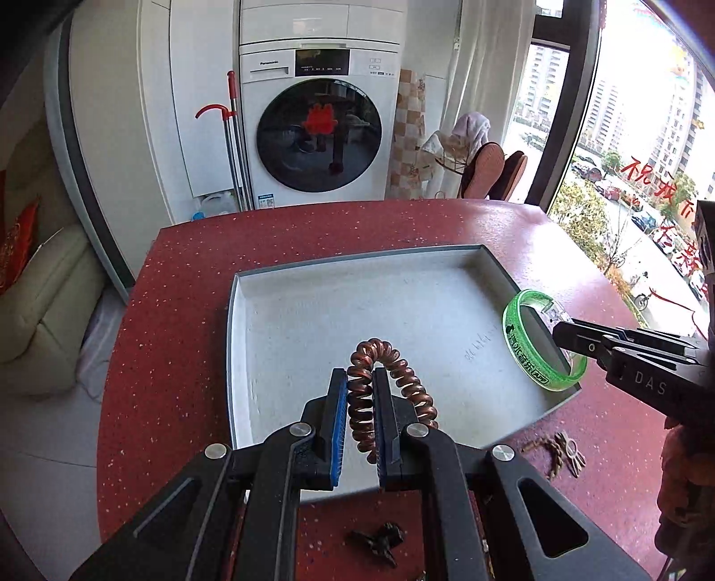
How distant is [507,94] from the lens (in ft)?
2.290

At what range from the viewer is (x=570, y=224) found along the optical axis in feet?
10.223

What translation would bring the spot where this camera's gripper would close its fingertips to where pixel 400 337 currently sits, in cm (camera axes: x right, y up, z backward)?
(3.8, 0.5, -12.8)

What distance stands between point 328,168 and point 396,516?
3.801 ft

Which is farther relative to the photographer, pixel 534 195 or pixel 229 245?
pixel 534 195

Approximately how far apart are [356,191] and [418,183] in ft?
1.055

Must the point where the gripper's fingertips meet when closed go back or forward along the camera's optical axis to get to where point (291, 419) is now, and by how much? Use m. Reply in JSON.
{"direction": "forward", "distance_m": 0.070}

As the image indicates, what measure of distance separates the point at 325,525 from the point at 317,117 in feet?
3.693

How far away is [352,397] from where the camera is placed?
0.348 ft

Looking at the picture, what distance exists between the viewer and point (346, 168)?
106.9 cm

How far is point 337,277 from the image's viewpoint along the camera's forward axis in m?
0.295

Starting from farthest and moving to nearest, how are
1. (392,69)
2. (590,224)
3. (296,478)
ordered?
(590,224), (392,69), (296,478)

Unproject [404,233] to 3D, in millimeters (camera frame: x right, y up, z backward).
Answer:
(63, 102, -380)

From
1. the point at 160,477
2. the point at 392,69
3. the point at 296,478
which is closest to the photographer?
the point at 296,478

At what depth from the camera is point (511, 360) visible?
24.6cm

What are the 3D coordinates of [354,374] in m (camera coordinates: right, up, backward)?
(-0.003, -0.029, -0.115)

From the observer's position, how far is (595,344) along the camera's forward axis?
123 mm

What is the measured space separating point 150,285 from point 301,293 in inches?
8.47

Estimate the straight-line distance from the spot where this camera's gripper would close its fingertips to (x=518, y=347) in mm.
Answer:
96

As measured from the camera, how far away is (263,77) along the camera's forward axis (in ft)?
2.216

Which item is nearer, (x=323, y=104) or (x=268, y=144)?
(x=323, y=104)

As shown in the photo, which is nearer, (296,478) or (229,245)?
(296,478)

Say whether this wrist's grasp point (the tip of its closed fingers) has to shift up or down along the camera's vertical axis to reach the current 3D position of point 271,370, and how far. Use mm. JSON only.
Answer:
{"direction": "down", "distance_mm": 22}

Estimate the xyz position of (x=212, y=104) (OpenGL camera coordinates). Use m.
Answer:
(-0.436, 0.593, -0.564)

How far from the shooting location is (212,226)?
37.1 centimetres

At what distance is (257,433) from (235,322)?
100mm

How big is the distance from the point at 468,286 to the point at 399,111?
1.059m
